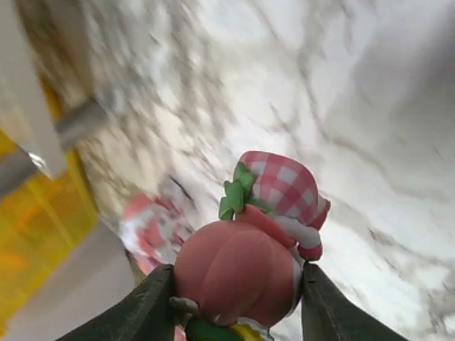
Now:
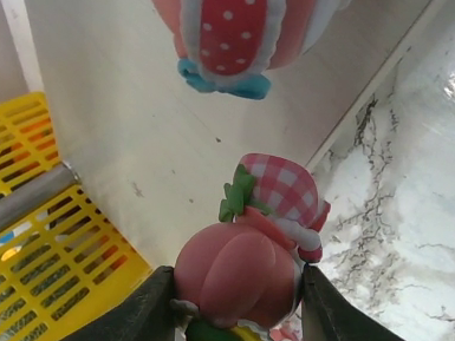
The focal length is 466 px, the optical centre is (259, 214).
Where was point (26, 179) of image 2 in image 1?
out of view
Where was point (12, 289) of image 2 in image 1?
out of view
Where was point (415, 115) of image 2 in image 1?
out of view
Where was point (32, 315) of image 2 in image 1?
out of view
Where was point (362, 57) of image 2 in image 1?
out of view
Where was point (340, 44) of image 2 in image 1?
out of view
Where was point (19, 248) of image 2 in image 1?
out of view
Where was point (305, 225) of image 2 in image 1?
moved
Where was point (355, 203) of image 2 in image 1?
out of view
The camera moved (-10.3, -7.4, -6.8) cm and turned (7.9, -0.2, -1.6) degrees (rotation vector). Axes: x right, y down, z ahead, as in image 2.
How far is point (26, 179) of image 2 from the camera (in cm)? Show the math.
Same point in image 1: out of view, so can't triangulate
Estimated depth ~ 49.2 cm
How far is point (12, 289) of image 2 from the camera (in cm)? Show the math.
Same point in image 1: out of view, so can't triangulate
Estimated depth ~ 43.3 cm
